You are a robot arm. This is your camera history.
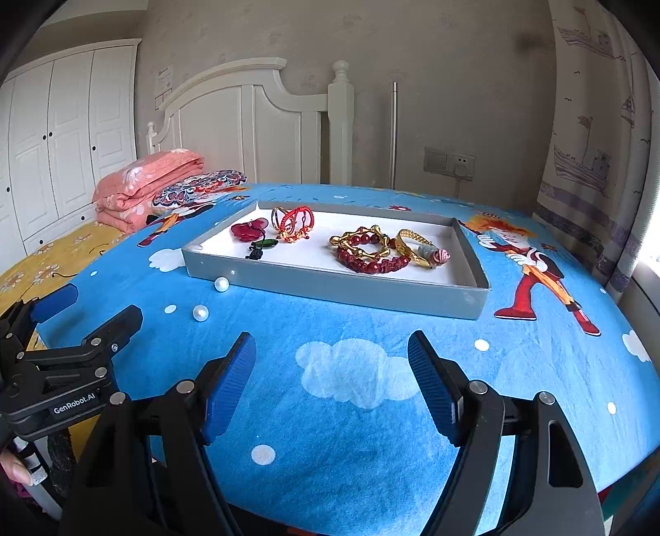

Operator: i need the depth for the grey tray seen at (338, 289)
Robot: 0.205 m
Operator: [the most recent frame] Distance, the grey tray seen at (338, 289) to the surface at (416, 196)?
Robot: 0.407 m
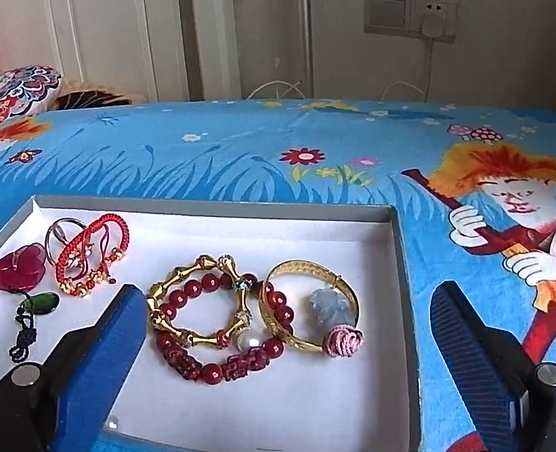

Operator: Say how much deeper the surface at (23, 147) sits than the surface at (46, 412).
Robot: 0.377 m
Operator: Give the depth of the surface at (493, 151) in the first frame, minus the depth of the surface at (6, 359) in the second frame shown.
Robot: 0.427 m
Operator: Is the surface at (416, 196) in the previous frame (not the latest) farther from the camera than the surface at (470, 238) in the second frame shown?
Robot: yep
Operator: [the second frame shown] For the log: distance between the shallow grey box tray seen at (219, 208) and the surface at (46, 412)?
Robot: 0.229 m
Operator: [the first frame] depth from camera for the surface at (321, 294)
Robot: 0.212 m
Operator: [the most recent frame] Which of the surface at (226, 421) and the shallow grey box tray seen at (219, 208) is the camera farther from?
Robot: the shallow grey box tray seen at (219, 208)
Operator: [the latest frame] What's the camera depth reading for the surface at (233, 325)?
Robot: 0.233 m
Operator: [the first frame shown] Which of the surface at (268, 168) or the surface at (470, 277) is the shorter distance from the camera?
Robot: the surface at (470, 277)
